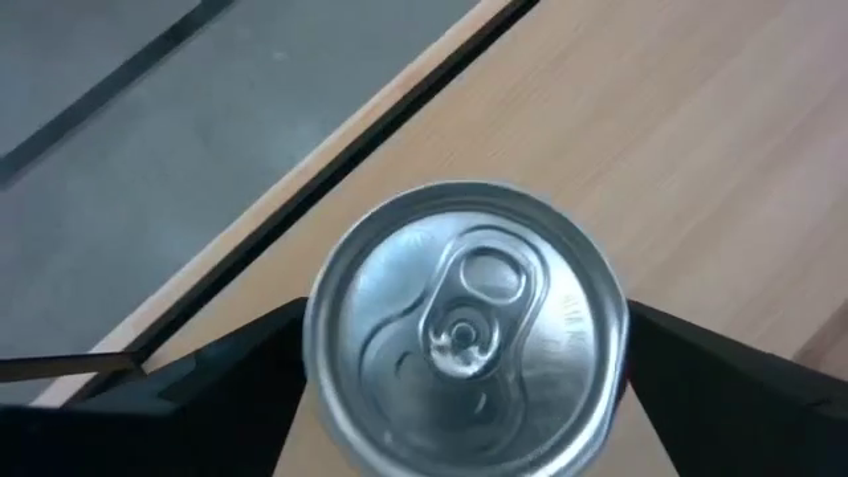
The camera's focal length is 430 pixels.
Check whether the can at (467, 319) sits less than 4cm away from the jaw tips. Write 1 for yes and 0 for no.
1

